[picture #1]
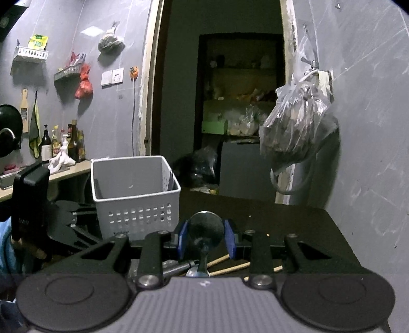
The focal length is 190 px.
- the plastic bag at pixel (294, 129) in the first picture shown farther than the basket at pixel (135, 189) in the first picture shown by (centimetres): 18
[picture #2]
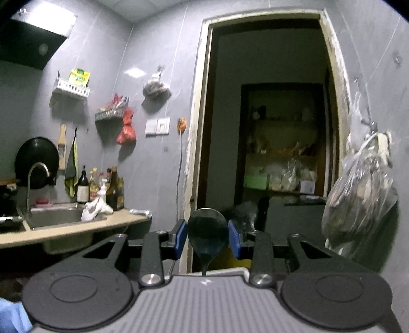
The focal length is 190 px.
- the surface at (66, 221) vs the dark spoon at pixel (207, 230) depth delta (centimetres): 72
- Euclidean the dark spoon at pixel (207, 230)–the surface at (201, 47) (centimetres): 112
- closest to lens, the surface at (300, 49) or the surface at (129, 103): surface at (129, 103)
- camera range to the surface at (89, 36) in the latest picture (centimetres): 90
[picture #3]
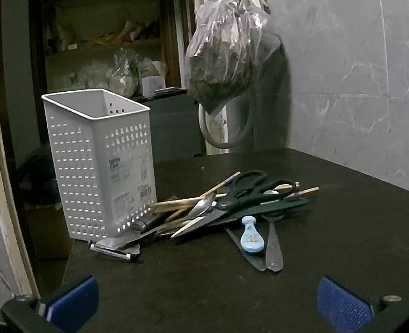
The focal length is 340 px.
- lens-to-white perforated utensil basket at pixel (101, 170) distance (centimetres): 35
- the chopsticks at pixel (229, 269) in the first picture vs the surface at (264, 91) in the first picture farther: surface at (264, 91) in the first picture
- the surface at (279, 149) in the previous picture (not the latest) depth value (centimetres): 190
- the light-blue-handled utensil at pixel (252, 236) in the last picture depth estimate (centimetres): 33
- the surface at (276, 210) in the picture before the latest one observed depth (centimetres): 107
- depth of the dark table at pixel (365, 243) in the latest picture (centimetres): 32
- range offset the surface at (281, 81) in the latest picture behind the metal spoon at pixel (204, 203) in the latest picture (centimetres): 45
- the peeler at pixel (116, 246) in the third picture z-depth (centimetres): 35
